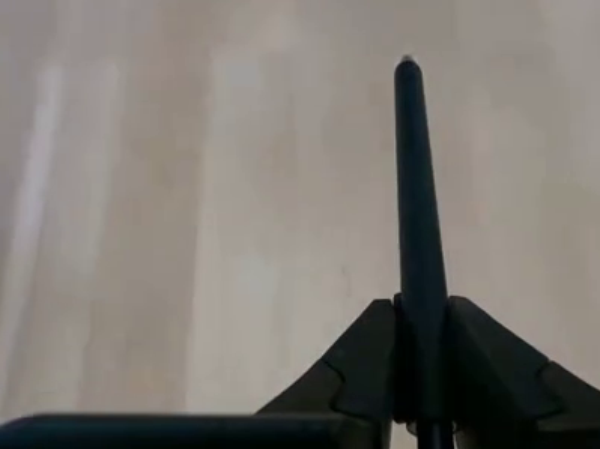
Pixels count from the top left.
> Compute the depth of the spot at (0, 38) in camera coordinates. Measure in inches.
The camera sees the spot at (0, 38) at a depth of 12.1 in.
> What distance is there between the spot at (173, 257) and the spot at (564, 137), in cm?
Between the spot at (173, 257) and the spot at (564, 137), the distance is 20.5 cm.
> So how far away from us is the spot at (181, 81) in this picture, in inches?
The spot at (181, 81) has a depth from the camera of 11.0 in.
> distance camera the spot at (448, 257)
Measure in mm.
The distance from the camera to the spot at (448, 257) is 223 mm.
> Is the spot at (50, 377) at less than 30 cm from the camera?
yes
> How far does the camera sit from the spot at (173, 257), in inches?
The z-distance from the camera to the spot at (173, 257) is 9.7 in.
